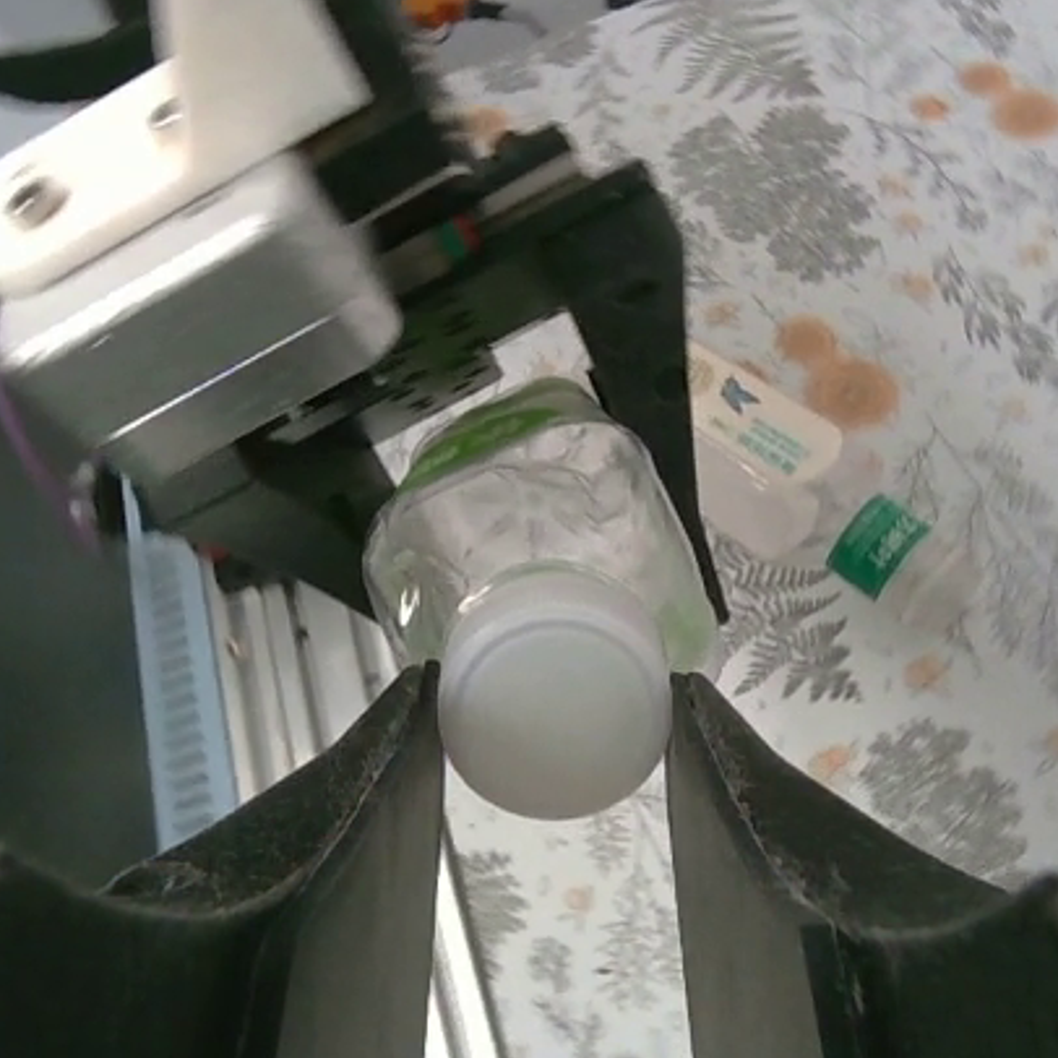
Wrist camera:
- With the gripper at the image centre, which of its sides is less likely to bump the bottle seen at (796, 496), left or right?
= left
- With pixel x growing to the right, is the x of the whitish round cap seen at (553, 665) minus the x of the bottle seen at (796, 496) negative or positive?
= negative
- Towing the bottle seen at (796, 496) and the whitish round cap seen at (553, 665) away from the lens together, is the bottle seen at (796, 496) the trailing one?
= no
